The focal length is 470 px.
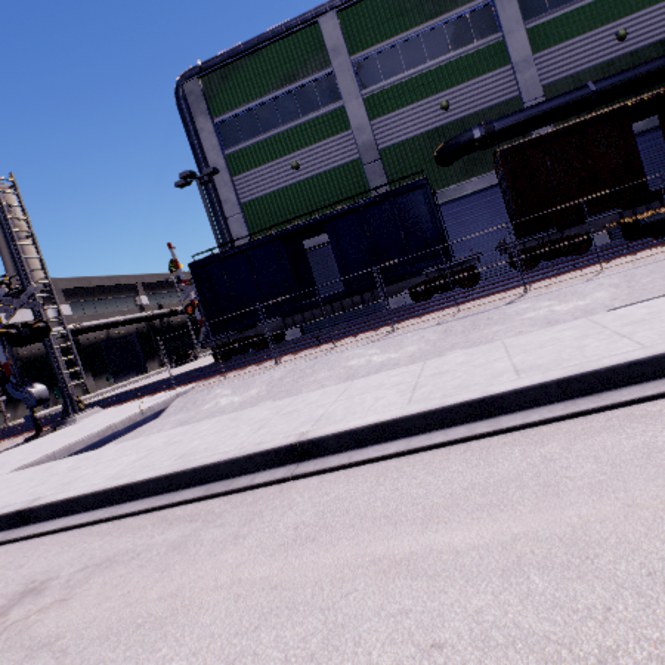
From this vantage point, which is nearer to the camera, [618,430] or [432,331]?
[618,430]

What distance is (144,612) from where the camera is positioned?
3.40 metres

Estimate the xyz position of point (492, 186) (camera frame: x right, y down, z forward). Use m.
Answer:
(7.92, -7.19, 22.64)

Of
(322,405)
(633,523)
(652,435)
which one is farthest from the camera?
(322,405)

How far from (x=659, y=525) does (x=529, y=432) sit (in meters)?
1.74

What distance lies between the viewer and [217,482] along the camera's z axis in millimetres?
5555

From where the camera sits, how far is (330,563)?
10.4 feet

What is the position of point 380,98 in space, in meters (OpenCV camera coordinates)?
(2.43, -11.67, 23.10)

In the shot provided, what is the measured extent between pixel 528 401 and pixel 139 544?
400 cm

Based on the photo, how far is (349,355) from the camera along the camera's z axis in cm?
1339

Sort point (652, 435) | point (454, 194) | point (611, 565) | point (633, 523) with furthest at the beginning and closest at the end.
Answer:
1. point (454, 194)
2. point (652, 435)
3. point (633, 523)
4. point (611, 565)

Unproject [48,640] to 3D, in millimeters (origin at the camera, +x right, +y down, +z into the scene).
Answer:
(-1969, 2139, 3475)

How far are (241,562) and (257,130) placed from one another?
25126 millimetres

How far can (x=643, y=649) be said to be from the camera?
5.91 ft

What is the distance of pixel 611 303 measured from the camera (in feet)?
32.0

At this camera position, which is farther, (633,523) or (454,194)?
(454,194)

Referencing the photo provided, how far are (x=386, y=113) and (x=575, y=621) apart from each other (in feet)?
80.1

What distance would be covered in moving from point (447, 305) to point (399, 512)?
12.3 meters

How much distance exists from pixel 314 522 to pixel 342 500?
13.5 inches

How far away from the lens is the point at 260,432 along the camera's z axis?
647 cm

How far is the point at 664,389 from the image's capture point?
392 centimetres

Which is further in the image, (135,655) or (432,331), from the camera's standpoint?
(432,331)

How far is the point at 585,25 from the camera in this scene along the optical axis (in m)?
20.2
